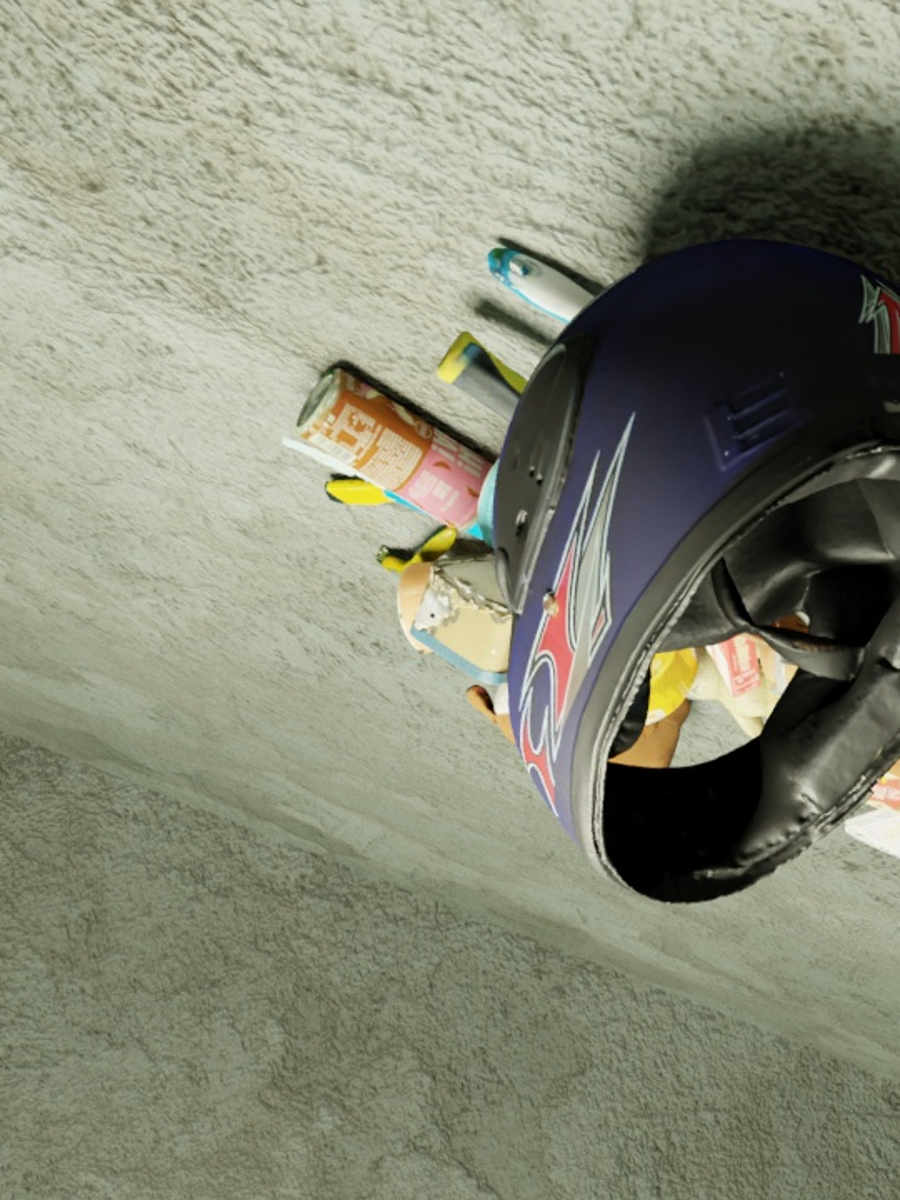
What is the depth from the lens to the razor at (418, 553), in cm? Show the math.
Edge pixels: (377, 562), (457, 532)
Real size across the line of sight ≈ 7.4 cm
Apparent size = √((457 − 377)² + (562 − 532)²) = 85 px
Focal length ≈ 1530 px
Depth = focal length × real size ÷ apparent size = 1530 × 7.4 ÷ 85 = 133.2 cm
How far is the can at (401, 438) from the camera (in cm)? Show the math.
Edge pixels: (305, 401), (478, 497)
Real size across the line of sight ≈ 14.5 cm
Apparent size = √((478 − 305)² + (497 − 401)²) = 198 px
Depth = focal length × real size ÷ apparent size = 1530 × 14.5 ÷ 198 = 112.0 cm
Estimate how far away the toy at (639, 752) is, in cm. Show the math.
Edge pixels: (466, 698), (689, 715)
Real size across the line of sight ≈ 20.8 cm
Apparent size = √((689 − 466)² + (715 − 698)²) = 224 px
Depth = focal length × real size ÷ apparent size = 1530 × 20.8 ÷ 224 = 142.1 cm
